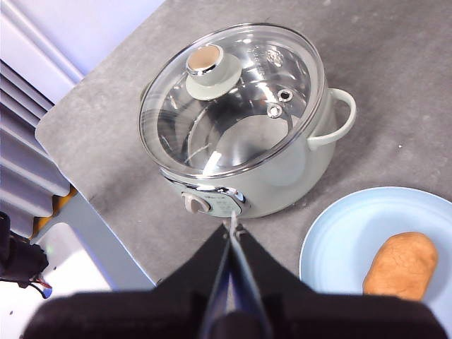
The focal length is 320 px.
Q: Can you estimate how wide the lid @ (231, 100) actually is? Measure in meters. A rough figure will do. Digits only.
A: 0.23
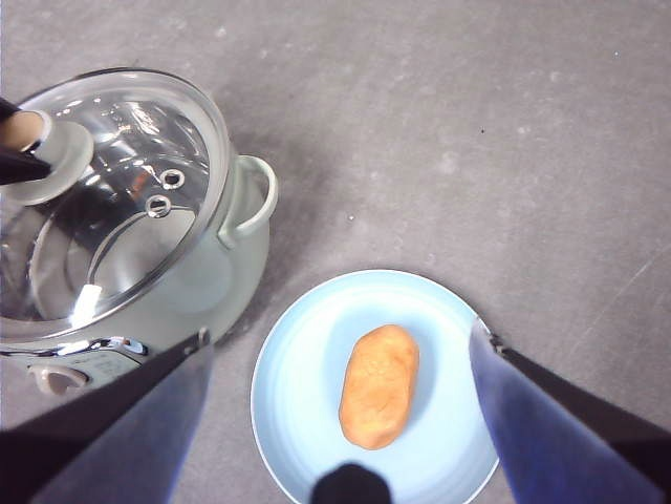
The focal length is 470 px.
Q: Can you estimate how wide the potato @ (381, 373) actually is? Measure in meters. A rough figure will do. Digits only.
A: 0.05
